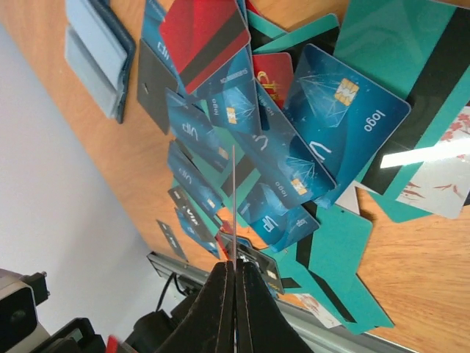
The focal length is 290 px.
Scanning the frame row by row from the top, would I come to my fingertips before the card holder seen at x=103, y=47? No.
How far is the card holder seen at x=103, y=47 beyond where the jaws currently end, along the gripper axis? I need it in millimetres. 233mm.
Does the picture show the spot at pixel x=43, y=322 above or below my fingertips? Below.
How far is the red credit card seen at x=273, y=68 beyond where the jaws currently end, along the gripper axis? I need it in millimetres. 91mm.
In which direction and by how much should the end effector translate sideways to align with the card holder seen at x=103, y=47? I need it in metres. Left by 0.13m.
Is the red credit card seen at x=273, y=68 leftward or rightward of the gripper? Right.
